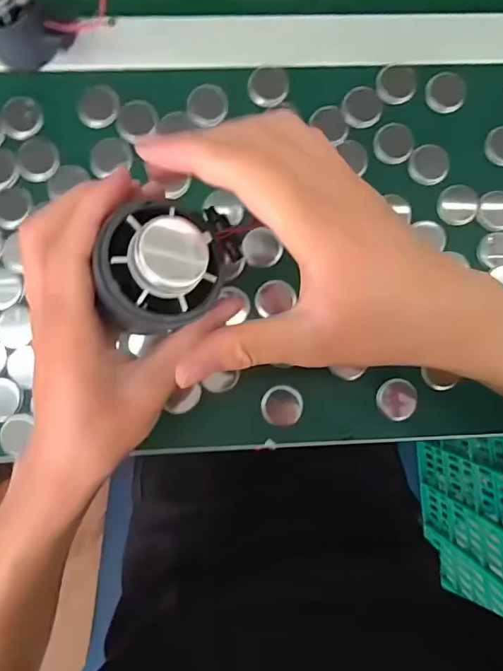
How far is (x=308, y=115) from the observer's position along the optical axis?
381mm

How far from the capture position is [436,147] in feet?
1.25

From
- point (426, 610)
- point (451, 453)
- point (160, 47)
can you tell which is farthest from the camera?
point (451, 453)

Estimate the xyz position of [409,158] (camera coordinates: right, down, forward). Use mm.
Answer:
(126, -141, 381)

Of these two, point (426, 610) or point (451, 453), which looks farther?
point (451, 453)

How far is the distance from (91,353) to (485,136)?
1.162ft

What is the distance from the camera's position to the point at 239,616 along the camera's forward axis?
0.48 meters

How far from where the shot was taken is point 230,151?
0.18 m

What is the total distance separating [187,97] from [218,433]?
26.1 cm

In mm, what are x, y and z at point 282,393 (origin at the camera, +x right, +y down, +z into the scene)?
(24, 45, 369)

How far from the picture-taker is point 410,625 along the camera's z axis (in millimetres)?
441

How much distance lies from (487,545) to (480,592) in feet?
0.35

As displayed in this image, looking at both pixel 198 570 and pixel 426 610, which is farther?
pixel 198 570

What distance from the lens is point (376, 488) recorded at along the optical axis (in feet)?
1.57

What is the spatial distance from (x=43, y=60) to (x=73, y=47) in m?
0.04

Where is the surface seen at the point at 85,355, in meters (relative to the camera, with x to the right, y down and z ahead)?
(-0.071, 0.009, 0.207)

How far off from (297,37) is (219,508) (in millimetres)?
442

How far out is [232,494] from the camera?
51.1 centimetres

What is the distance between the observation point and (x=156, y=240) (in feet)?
0.65

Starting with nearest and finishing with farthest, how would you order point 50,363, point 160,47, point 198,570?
point 50,363 < point 160,47 < point 198,570

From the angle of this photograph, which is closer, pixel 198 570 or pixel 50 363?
pixel 50 363

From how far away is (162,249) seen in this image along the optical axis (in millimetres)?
197

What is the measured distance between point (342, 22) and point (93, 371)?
34.5 cm
